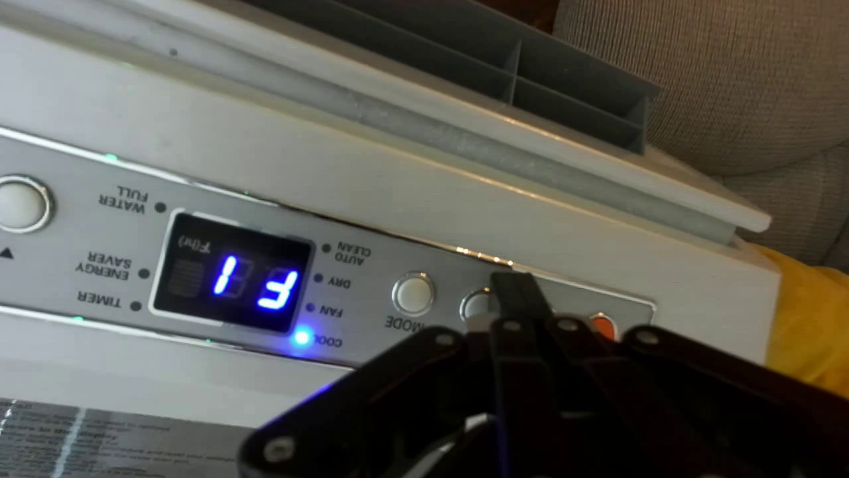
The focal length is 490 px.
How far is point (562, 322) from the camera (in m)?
0.129
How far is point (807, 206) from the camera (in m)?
0.683
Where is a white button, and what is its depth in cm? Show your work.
Position in the image: (24, 200)
Opposite edges: (25, 176), (25, 232)
Apparent size = 232 - 176 = 56 px
Actual size ≈ 1.5 cm
Depth = focal length × actual size / apparent size = 490 × 1.5 / 56 = 13.1 cm
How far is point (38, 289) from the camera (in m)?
0.137
